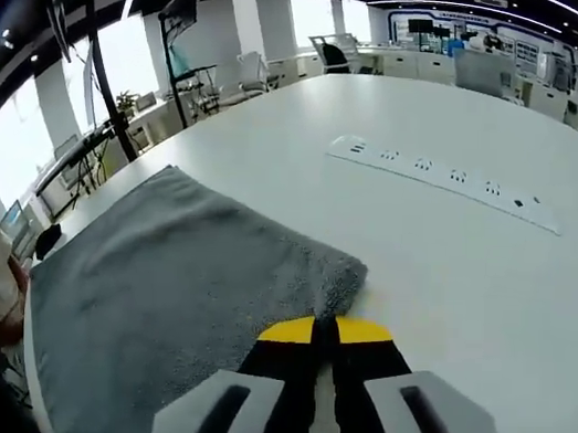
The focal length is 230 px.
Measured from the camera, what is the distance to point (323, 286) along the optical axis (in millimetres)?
133

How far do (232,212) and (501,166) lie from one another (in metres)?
0.32

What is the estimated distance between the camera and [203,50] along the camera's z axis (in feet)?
11.30

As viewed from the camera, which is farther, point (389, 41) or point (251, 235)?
point (389, 41)

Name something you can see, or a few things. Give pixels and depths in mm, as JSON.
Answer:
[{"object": "towel", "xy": [175, 276], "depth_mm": 169}, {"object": "table", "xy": [473, 288], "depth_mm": 112}, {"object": "white power strip", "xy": [440, 182], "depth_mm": 195}]

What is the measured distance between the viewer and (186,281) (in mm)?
164

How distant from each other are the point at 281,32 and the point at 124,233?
4526 millimetres

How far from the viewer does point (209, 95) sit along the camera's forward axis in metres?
2.51

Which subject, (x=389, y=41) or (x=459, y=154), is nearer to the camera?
(x=459, y=154)

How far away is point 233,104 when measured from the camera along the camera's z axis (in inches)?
102.03

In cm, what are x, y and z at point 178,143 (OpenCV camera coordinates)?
(-25.4, -16.3, 47.1)

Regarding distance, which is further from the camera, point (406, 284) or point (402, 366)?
point (406, 284)

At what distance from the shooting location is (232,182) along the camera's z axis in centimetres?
27.1

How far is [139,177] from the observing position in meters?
0.38

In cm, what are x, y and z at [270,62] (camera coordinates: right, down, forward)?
(-37.6, -246.7, 317.8)

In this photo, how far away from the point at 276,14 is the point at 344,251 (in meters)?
4.65

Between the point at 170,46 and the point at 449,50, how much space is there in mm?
3042

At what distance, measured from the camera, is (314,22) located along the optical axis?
13.051ft
